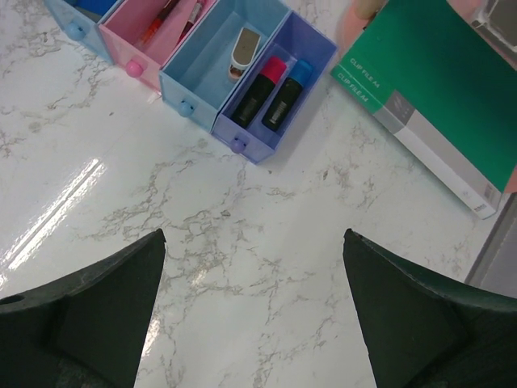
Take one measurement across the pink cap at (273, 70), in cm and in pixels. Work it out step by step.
Physical span ≈ 3.0 cm
Edge pixels: (268, 78), (280, 60)
Span in the image = √((280 - 268)² + (78 - 60)²) = 22 px
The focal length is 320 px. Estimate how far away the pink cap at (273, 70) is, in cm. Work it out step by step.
Distance from the camera = focal length · physical span / span in the image = 320 · 3.0 / 22 = 43.6 cm
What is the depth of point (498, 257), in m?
0.524
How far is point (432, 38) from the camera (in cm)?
45.6
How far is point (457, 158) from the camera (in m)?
0.447
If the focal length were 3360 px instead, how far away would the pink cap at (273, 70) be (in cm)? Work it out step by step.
Distance from the camera = focal length · physical span / span in the image = 3360 · 3.0 / 22 = 458.2 cm
